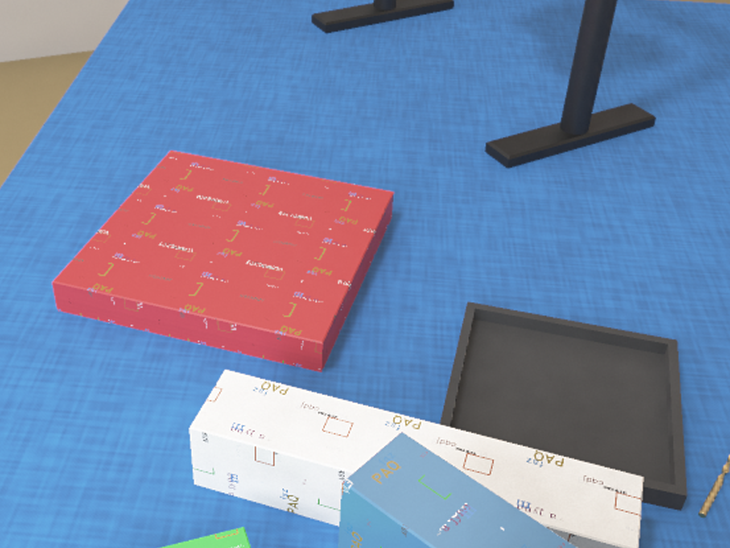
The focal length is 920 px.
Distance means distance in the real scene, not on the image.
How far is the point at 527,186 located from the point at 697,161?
155mm

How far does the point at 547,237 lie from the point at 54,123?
0.416 metres

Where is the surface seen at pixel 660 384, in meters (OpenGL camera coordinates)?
(0.173, -0.065, -0.549)

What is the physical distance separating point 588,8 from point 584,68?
0.047 meters

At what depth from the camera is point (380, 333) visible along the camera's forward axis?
22.68 inches

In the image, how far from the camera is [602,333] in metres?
0.572

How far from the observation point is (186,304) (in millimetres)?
550

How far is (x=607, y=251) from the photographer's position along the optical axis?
66.0cm

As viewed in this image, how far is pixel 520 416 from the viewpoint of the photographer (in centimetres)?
52.2

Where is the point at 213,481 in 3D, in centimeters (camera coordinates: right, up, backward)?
(-7.7, -10.5, -46.6)

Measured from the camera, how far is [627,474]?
44.0cm

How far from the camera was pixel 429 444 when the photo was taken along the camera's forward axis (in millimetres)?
447

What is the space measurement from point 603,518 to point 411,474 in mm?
106

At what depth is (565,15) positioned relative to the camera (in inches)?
39.94

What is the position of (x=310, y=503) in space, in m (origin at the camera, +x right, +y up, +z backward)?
(-0.027, -0.113, -0.453)

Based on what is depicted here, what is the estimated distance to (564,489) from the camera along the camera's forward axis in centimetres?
43.0
